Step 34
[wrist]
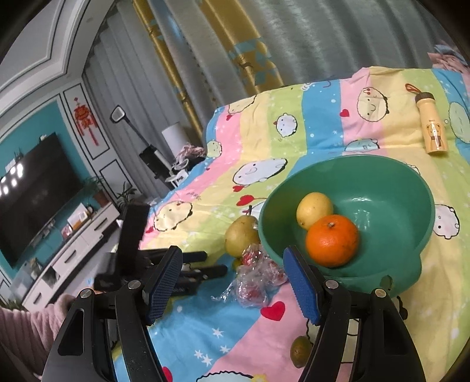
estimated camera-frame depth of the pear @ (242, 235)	24.3cm
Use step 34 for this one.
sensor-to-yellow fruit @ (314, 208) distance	22.2cm
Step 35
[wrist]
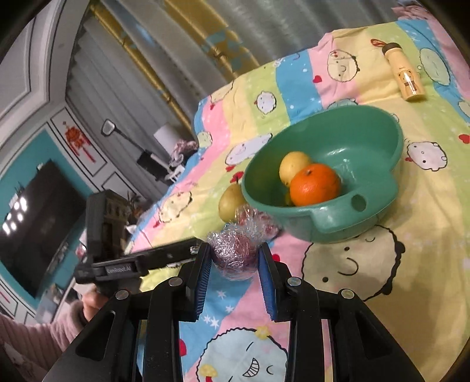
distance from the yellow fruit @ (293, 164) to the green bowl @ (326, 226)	14.7cm
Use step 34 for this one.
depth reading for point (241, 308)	19.1cm
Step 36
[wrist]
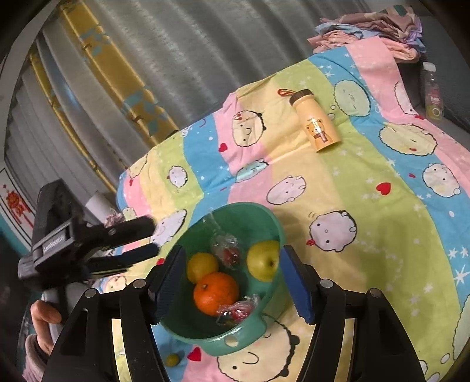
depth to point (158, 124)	88.5cm
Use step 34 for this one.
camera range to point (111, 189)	205.4cm
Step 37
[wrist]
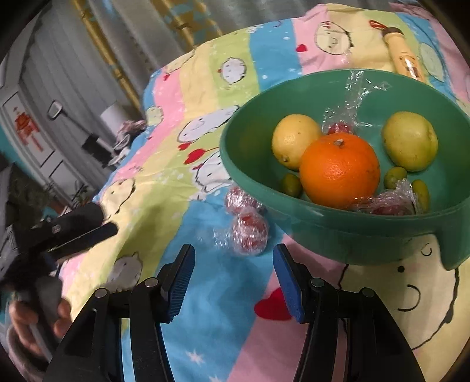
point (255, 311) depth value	10.6cm
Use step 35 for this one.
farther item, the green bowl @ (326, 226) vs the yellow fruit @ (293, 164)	the yellow fruit
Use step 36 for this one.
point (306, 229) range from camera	24.9cm
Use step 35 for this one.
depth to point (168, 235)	42.4cm
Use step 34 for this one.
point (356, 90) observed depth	32.4cm
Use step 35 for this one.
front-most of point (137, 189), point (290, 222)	point (290, 222)
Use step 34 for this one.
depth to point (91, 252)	159.4cm
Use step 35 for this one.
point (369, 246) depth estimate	13.4cm
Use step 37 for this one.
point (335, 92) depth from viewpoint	15.6cm
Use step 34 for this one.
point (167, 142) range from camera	121.5cm
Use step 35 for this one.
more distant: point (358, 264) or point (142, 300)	point (358, 264)
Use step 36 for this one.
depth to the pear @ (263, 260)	20.2cm
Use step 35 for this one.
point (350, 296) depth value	6.1cm
